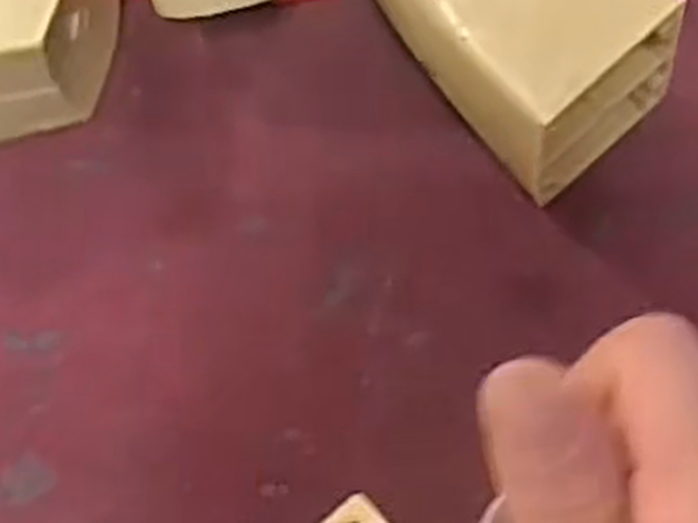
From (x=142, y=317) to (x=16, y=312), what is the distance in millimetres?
36

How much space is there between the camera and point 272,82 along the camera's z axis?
1.175ft

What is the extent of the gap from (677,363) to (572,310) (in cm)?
13.5

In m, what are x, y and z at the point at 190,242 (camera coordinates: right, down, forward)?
(-0.046, -0.006, 0.344)

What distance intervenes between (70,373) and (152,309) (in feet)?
0.10

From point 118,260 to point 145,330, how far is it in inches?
0.90

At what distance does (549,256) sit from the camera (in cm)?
33.2

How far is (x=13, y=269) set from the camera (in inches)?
13.67

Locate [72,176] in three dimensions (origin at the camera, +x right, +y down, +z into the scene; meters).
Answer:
(-0.082, -0.025, 0.353)

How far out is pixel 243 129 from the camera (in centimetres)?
35.4

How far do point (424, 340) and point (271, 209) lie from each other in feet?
0.20

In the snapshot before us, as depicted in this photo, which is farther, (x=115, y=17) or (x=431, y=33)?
(x=115, y=17)

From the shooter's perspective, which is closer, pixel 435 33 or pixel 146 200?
pixel 435 33

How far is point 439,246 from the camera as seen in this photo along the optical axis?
336 millimetres

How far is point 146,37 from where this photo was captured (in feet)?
1.21

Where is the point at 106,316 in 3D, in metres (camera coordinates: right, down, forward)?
(-0.069, 0.016, 0.341)

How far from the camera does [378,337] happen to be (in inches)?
12.98

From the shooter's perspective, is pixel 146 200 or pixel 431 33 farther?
pixel 146 200

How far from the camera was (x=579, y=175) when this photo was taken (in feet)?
1.10

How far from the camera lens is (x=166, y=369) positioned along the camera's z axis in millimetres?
335

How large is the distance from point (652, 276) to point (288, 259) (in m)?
0.11
